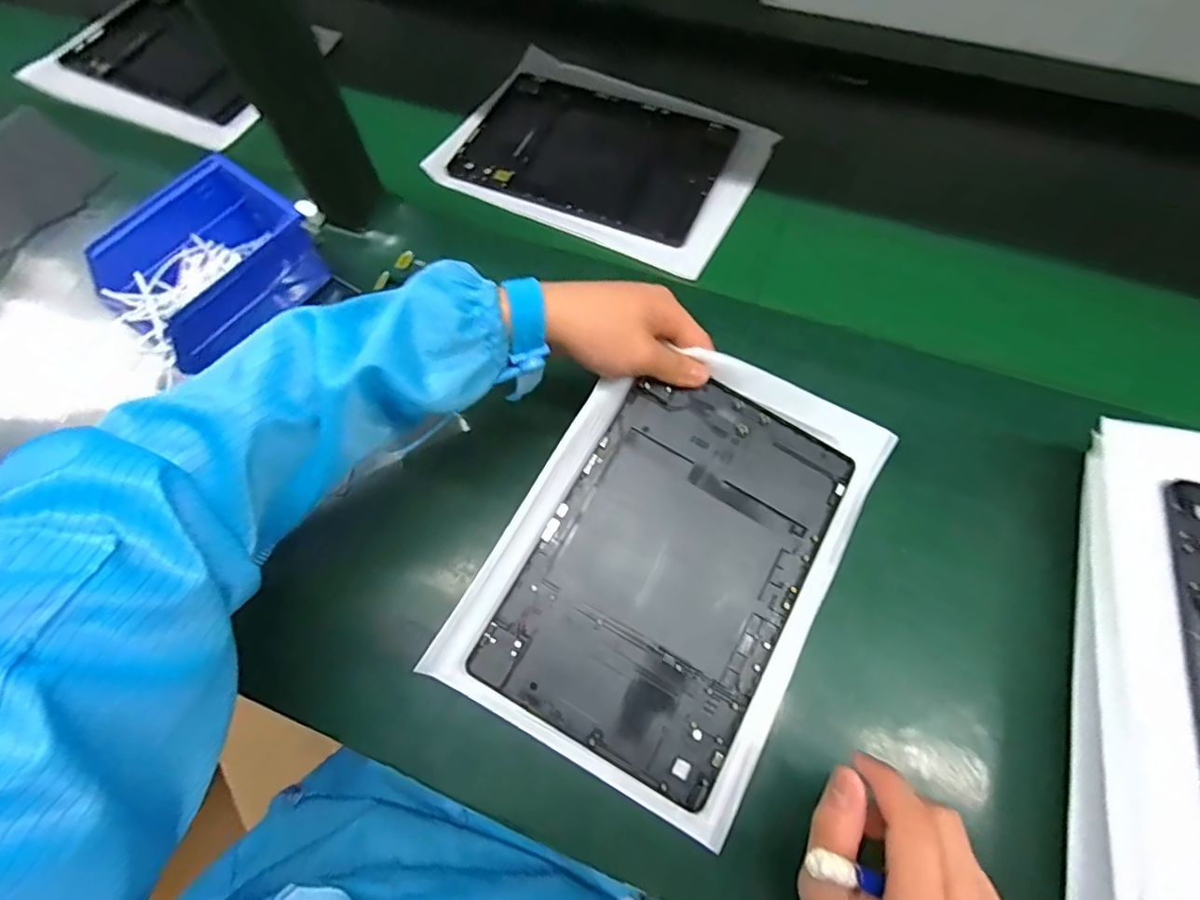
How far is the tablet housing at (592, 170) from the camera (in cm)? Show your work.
Endpoints: (480, 121), (710, 191)
Real span ≈ 22.5 cm
Apparent span = √((710 - 480)² + (191 - 121)²) = 240 px
Focal length ≈ 570 px
Depth = focal length · real span / apparent span = 570 · 22.5 / 240 = 53.4 cm
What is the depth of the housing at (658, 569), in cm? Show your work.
Endpoints: (771, 413), (580, 743)
Real span ≈ 23.8 cm
Apparent span = √((771 - 580)² + (743 - 413)²) = 381 px
Depth = focal length · real span / apparent span = 570 · 23.8 / 381 = 35.6 cm
